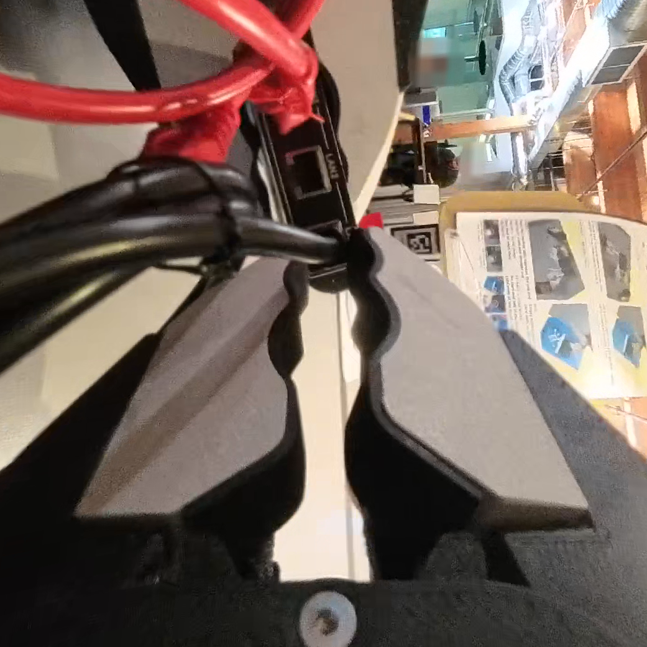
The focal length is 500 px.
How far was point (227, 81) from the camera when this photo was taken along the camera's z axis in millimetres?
101

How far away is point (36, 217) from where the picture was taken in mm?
72

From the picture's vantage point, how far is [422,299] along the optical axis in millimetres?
102

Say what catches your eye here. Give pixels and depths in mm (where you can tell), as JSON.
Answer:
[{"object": "black cord", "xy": [102, 242]}, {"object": "switch", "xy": [309, 178], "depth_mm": 140}, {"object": "poster board", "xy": [561, 294], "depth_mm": 739}]

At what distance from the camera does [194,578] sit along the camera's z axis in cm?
6.0

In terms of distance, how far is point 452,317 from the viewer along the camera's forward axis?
98mm

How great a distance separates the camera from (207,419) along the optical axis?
0.079 m

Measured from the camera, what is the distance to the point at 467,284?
739 mm

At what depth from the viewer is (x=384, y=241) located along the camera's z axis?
0.120 metres
